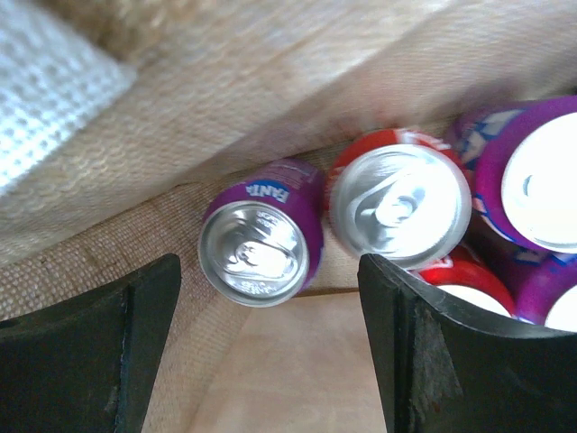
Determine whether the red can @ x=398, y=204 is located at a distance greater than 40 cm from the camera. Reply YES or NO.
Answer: NO
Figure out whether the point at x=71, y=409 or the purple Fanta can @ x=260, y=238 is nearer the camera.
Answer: point at x=71, y=409
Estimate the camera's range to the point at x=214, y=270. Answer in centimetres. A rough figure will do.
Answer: 17
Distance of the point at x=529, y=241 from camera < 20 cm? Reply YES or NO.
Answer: YES
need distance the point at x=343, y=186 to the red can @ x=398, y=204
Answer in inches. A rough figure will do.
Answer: 1
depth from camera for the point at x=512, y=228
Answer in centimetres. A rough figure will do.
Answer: 15
